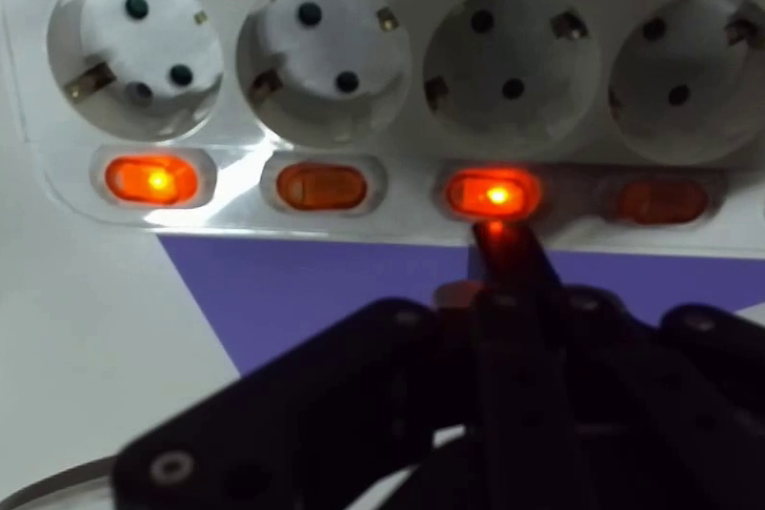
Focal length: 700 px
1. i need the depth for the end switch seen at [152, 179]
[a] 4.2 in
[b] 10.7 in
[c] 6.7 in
[c]
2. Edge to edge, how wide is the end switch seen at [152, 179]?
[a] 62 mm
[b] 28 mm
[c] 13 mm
[c]
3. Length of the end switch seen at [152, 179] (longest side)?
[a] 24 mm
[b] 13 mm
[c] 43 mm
[a]
